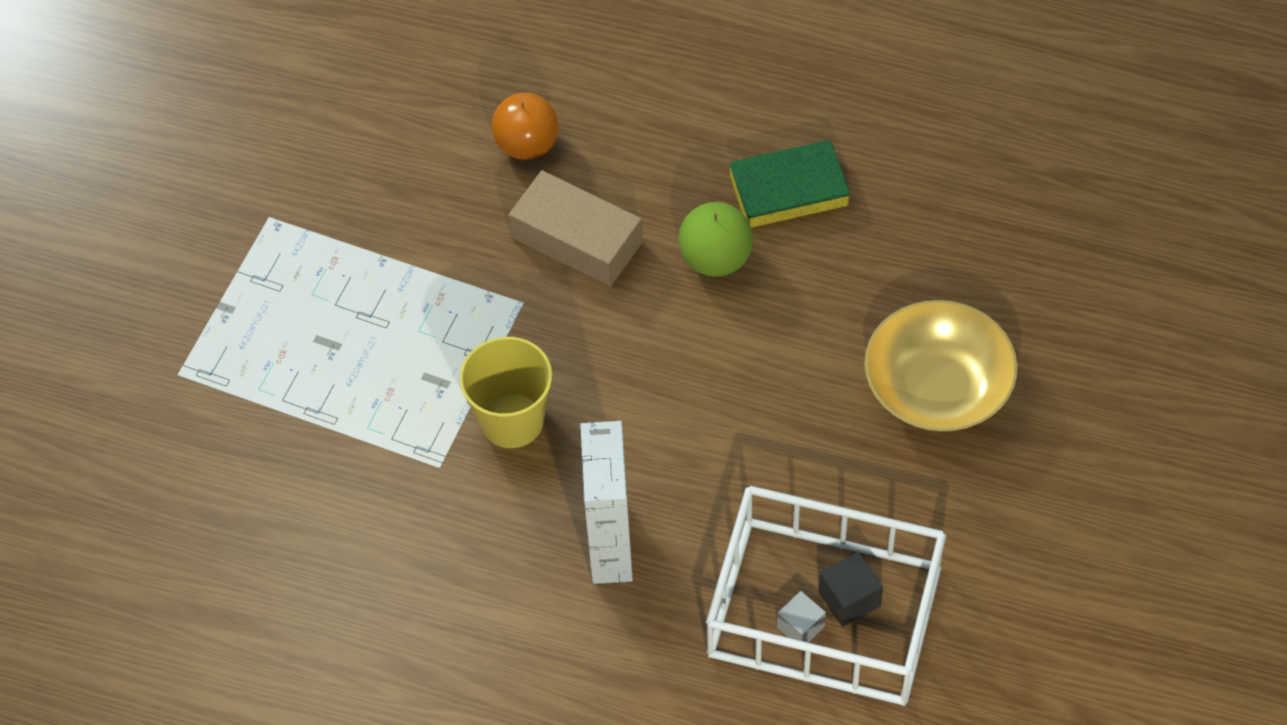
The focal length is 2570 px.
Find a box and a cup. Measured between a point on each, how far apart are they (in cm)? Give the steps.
Box: pixel (575, 227), depth: about 267.3 cm
Cup: pixel (507, 389), depth: about 261.3 cm
Offset across the image: about 18.1 cm
Depth offset = 267.3 - 261.3 = 6.0 cm
Straight-line distance = sqrt(offset across the image^2 + depth offset^2) = sqrt(18.1^2 + 6.0^2) = 19.1 cm
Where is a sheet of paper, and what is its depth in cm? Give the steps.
Location: (348, 340)
Edge pixels: (224, 294), (458, 377)
Size in the image = sqrt((458 - 224)^2 + (377 - 294)^2) = 248 px
Real size: about 26.9 cm
Depth = focal length * real size / size in the image = 2570 * 26.9 / 248 = 278.8 cm
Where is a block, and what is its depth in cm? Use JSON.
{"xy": [801, 618], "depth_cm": 245.0}
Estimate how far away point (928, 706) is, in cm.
243.5
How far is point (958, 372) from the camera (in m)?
2.618
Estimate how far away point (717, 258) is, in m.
2.640
